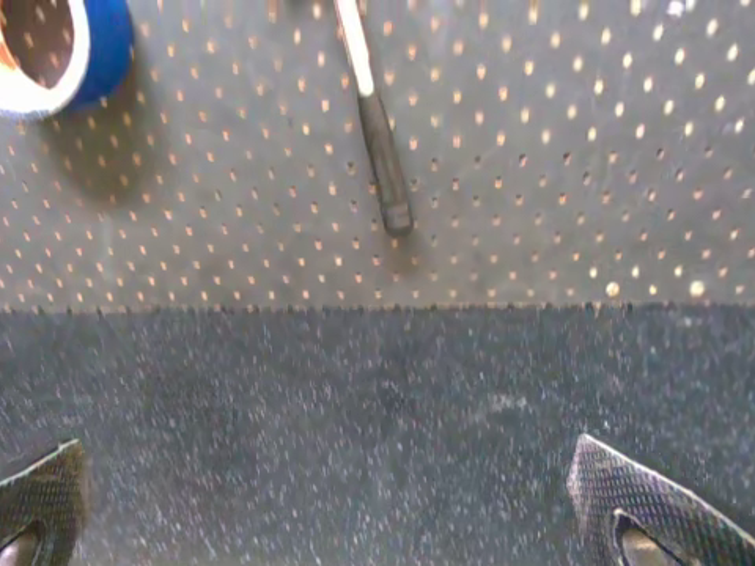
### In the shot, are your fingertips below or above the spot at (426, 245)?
below

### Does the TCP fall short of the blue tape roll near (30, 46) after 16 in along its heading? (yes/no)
no

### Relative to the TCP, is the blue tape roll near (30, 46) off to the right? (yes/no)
no

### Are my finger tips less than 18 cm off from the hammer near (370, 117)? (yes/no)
no

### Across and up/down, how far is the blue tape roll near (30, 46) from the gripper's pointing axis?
7.5 in to the left / 2.2 in up

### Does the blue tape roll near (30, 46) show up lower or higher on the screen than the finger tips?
higher

